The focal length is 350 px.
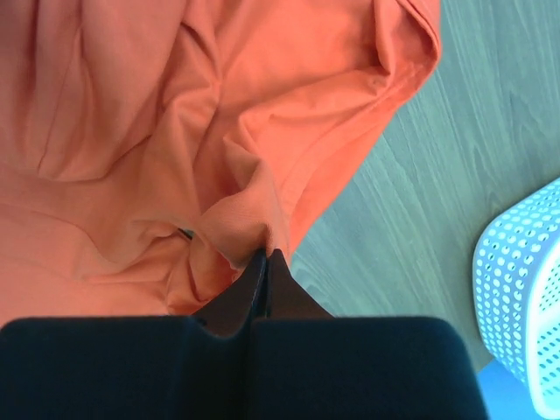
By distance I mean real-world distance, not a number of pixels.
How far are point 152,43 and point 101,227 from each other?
0.386 ft

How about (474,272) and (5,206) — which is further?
(474,272)

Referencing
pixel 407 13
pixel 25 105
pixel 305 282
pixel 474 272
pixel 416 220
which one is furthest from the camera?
pixel 474 272

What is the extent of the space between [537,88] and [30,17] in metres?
0.42

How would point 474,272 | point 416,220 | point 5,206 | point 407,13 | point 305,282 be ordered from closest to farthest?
1. point 5,206
2. point 407,13
3. point 305,282
4. point 416,220
5. point 474,272

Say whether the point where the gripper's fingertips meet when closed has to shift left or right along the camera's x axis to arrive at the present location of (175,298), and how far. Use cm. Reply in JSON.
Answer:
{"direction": "left", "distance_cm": 6.8}

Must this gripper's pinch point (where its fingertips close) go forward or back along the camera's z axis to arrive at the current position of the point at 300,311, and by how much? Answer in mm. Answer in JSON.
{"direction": "back", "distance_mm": 68}

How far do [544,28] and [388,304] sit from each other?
305mm

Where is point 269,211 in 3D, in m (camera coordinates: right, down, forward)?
(-0.005, -0.001, 0.139)

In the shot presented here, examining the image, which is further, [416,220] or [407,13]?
[416,220]

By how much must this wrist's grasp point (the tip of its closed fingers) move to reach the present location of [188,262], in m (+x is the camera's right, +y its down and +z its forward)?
(-0.058, 0.014, 0.086)

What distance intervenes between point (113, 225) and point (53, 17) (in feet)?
0.38

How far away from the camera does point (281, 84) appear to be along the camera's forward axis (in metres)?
0.25

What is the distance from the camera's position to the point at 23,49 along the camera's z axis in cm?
17.9

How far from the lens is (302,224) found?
276 millimetres

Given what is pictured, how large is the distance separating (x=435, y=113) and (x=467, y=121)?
4.2cm

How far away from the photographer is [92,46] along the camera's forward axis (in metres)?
0.18

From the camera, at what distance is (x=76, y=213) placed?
0.23 meters

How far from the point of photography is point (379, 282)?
339mm

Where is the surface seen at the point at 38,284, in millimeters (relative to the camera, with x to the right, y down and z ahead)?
(-163, 48, 228)

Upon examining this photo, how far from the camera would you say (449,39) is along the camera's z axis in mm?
292

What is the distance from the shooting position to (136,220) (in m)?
0.20

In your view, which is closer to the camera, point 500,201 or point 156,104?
point 156,104

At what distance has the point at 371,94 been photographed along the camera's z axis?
247 mm

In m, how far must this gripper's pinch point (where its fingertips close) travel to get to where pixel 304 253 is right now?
0.15

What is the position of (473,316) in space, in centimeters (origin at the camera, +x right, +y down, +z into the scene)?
(22.9, 12.4, 40.9)

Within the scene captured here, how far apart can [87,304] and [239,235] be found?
0.17 m
